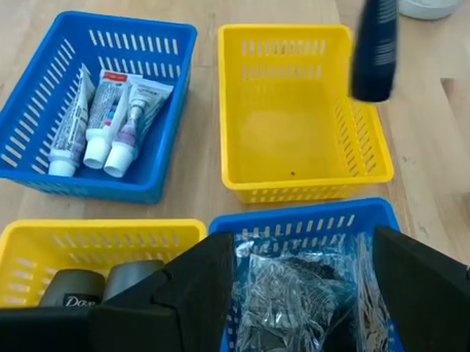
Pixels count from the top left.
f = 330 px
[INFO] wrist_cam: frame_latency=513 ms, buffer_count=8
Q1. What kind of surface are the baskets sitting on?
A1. A light wooden surface

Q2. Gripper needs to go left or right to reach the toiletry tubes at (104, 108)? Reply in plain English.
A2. From the hand's current position, the toiletry tubes at (104, 108) is to the left.

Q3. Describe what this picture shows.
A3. Blue and yellow plastic baskets sit on a light wooden surface, some holding tubes, dark containers and clear plastic packaging, with dark gripper fingers at the bottom edge.

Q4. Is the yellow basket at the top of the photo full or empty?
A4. The yellow basket at the top is empty.

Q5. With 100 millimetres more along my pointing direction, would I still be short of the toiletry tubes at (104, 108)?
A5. yes

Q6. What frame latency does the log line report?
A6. 513 ms

